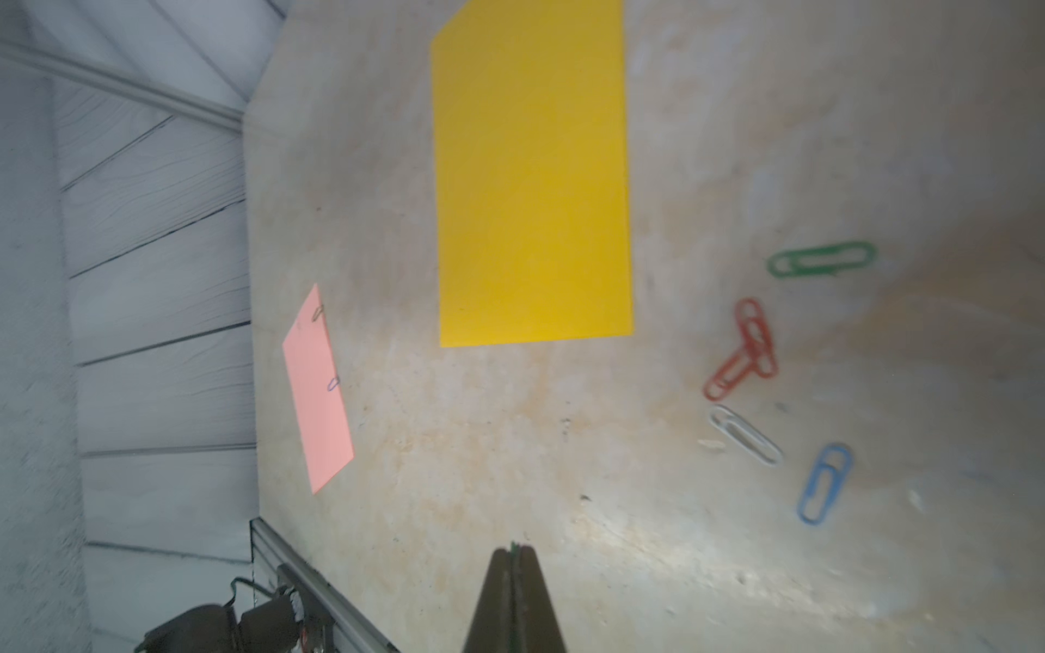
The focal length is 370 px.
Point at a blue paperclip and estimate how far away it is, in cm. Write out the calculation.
Position in the image: (840, 472)
Opposite edges: (805, 523), (843, 444)
Size in pixels = sqrt((843 - 805)^2 + (523 - 444)^2) = 88 px
Actual size ≈ 2.9 cm
Depth = focal length * actual size / size in pixels = 370 * 2.9 / 88 = 12.2 cm
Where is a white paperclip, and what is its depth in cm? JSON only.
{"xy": [724, 418], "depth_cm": 14.5}
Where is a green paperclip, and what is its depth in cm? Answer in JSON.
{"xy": [796, 268], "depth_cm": 12.8}
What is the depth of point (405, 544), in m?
0.32
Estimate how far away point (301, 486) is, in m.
0.50
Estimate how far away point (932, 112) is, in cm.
10.6
